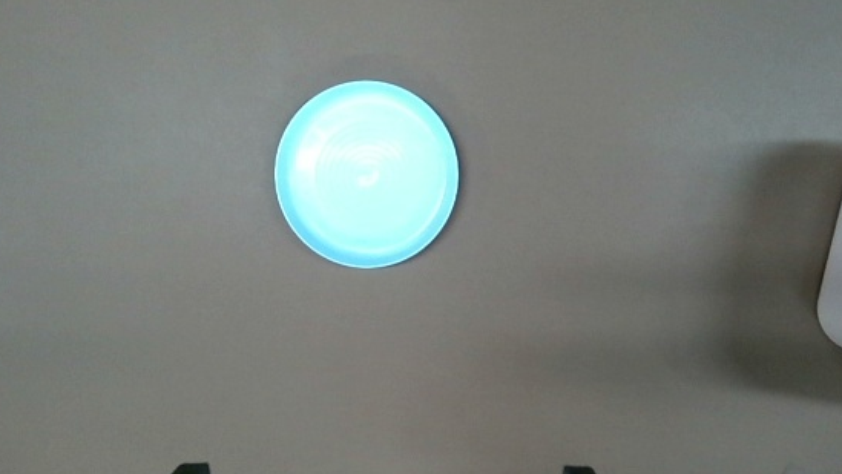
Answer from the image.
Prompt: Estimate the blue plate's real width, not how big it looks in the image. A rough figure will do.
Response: It measures about 19 centimetres.

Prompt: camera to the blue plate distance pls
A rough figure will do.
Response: I'd estimate 60 centimetres.

